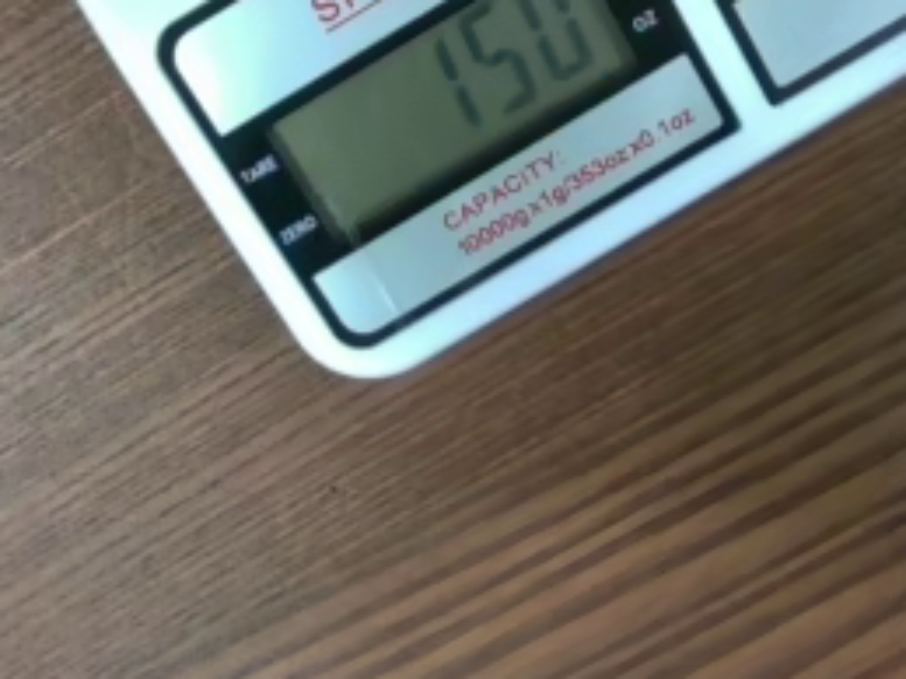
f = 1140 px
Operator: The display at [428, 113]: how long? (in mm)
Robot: 50 mm
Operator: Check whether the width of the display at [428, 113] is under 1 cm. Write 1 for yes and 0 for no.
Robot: 0
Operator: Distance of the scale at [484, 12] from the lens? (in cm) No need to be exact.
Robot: 16 cm
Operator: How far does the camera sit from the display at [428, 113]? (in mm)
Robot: 165 mm
